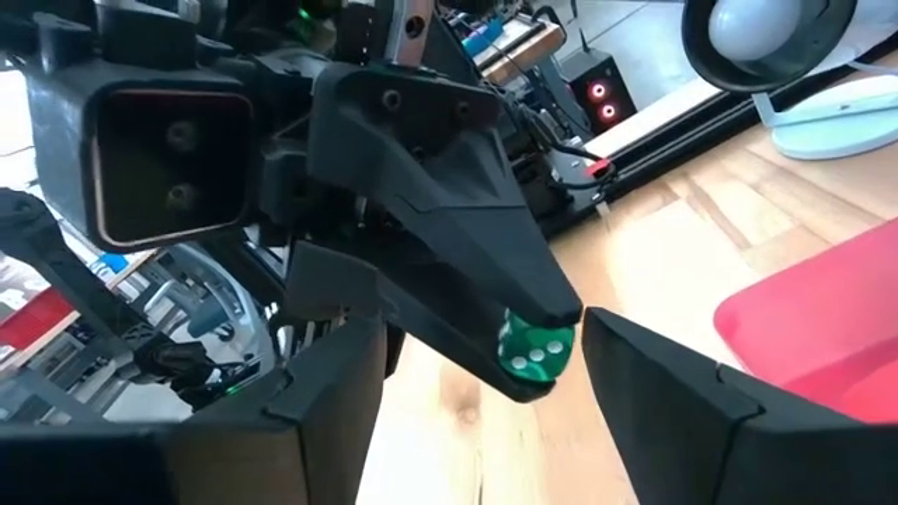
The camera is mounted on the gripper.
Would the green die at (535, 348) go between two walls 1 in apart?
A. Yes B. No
A. Yes
